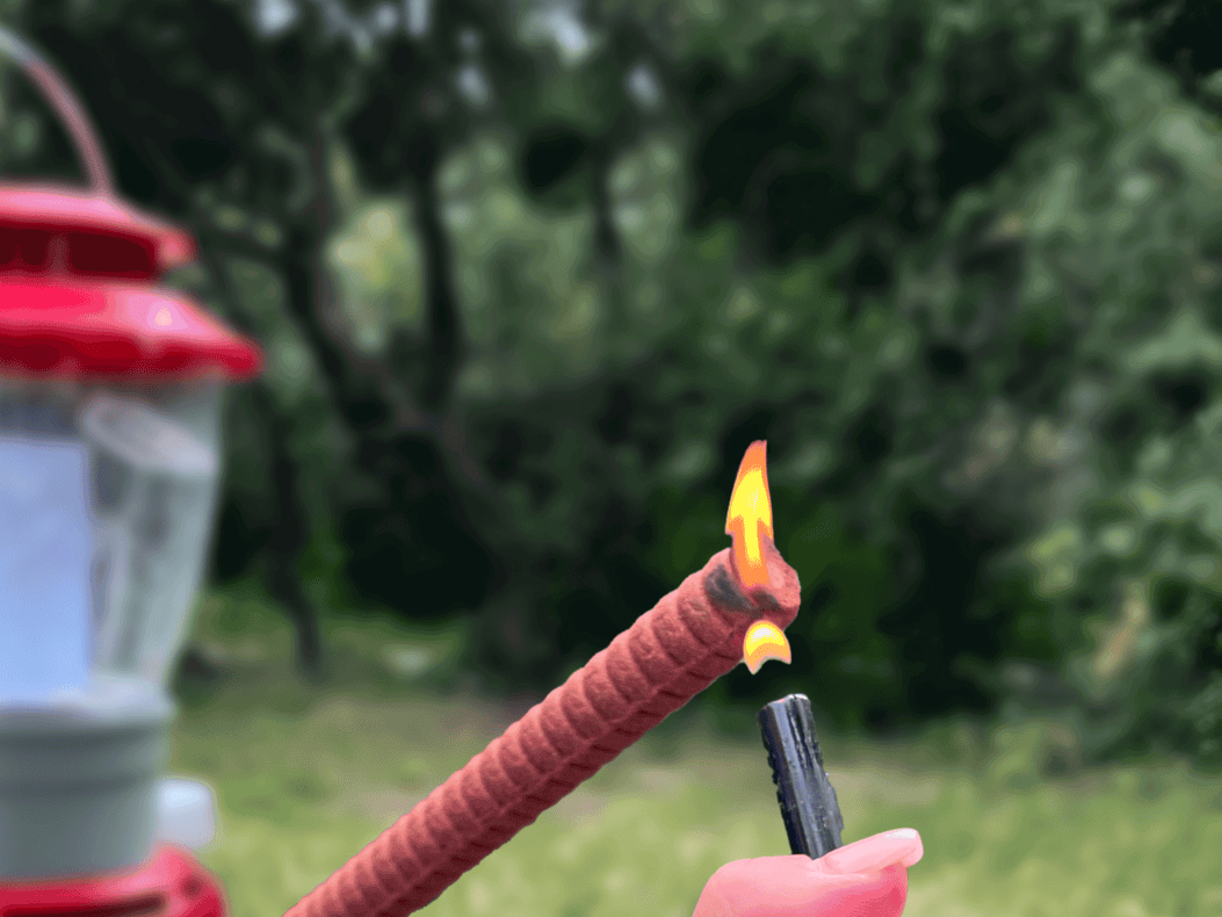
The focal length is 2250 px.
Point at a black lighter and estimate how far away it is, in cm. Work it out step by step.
Pixel: (800, 777)
Endpoints: (782, 699), (821, 854)
Span in the image = sqrt((821 - 782)**2 + (854 - 699)**2) = 160 px
Real span ~ 2.4 cm
Depth = focal length * real span / span in the image = 2250 * 2.4 / 160 = 33.8 cm
